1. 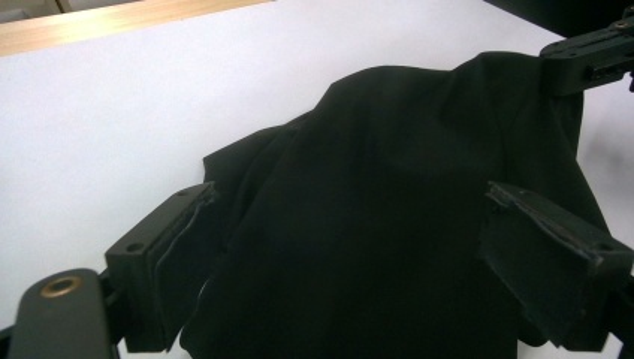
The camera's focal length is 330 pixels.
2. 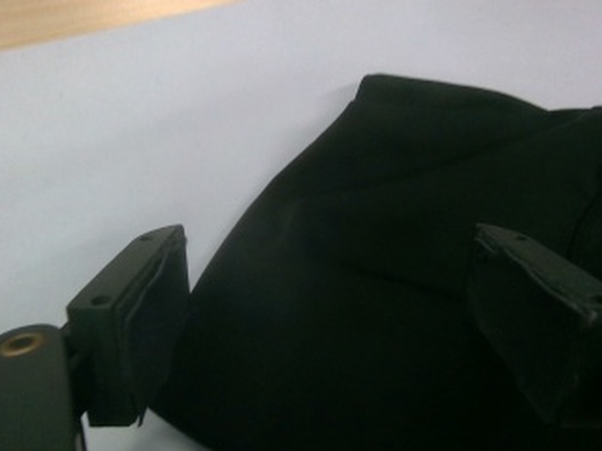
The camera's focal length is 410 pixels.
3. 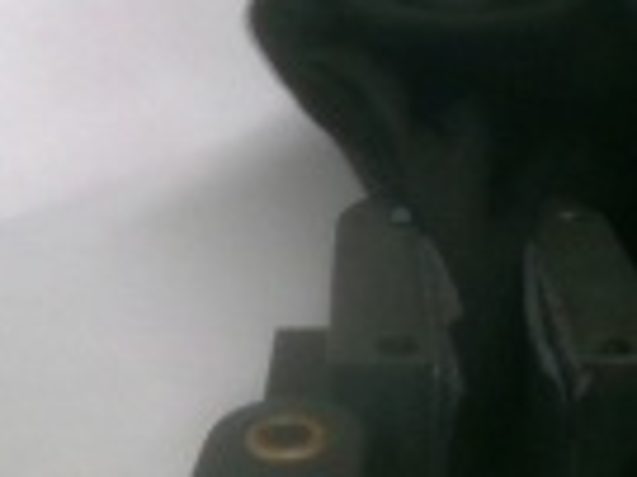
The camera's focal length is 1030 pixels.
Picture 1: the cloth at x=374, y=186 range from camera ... 16.1cm
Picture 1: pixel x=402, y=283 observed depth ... 13.5cm
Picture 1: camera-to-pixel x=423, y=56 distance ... 34.4cm
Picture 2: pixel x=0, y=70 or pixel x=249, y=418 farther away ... Pixel x=0, y=70
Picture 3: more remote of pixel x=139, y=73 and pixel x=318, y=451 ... Pixel x=139, y=73
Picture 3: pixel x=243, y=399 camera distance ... 12.5cm
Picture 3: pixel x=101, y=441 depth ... 11.9cm
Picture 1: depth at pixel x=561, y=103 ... 18.5cm
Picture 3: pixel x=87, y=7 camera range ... 13.9cm
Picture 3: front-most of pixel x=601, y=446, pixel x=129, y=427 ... Pixel x=601, y=446
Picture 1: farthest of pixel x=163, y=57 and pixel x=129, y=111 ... Pixel x=163, y=57
